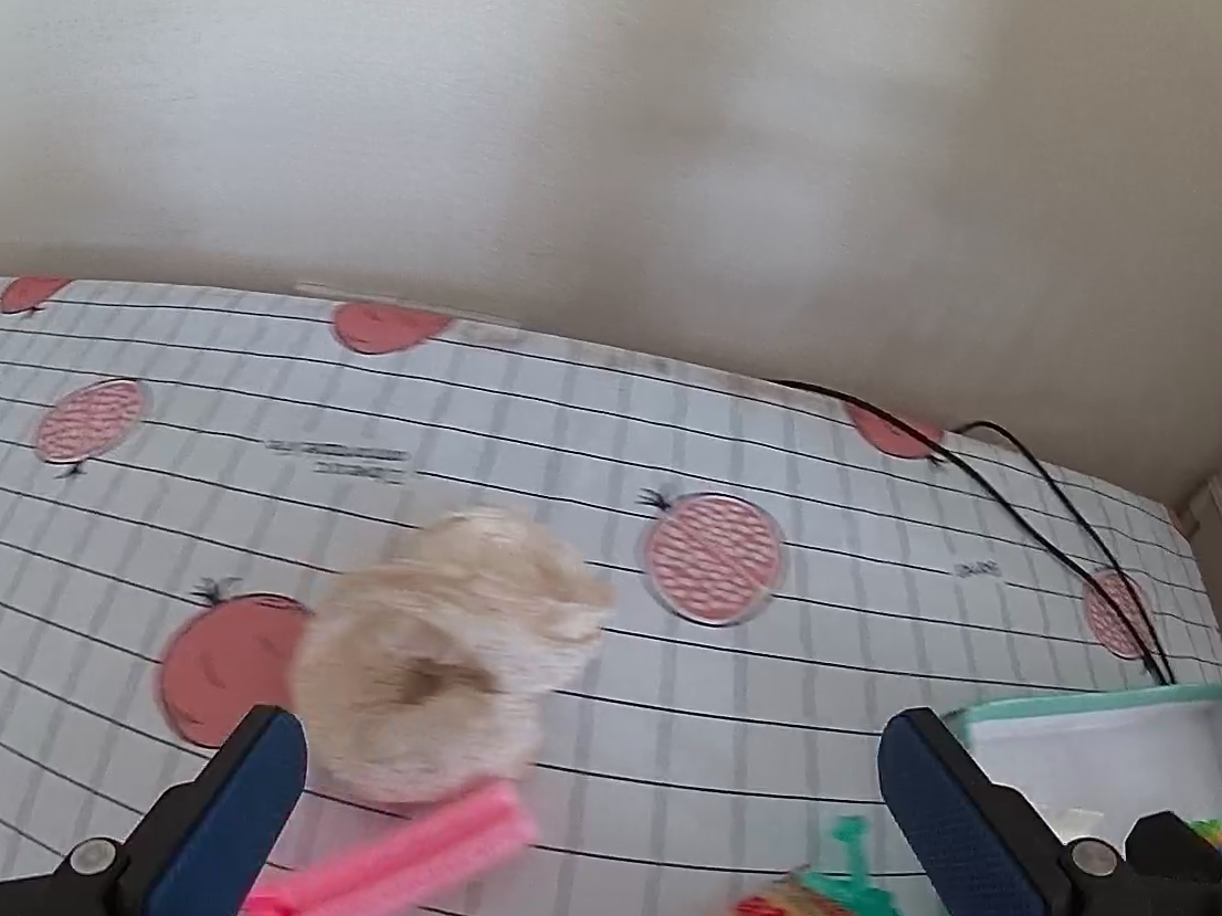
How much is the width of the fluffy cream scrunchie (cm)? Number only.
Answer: 7.7
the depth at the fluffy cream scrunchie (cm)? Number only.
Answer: 20.9
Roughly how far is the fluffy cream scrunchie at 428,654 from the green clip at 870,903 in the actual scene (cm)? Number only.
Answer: 16.9
